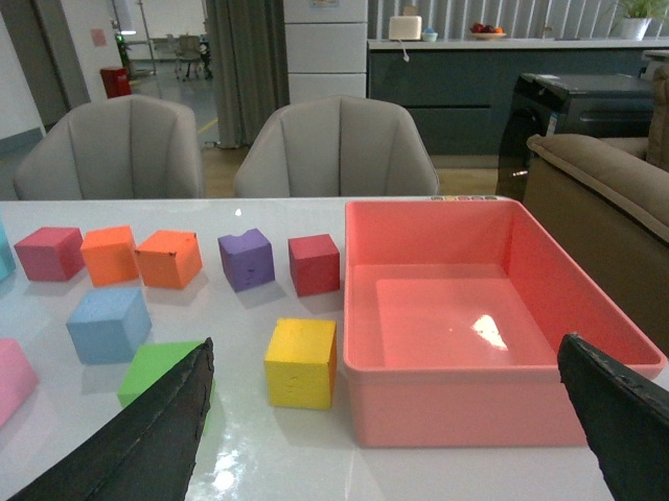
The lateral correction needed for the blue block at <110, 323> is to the left.
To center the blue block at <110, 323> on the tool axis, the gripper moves 24.6 cm left and 21.0 cm down.
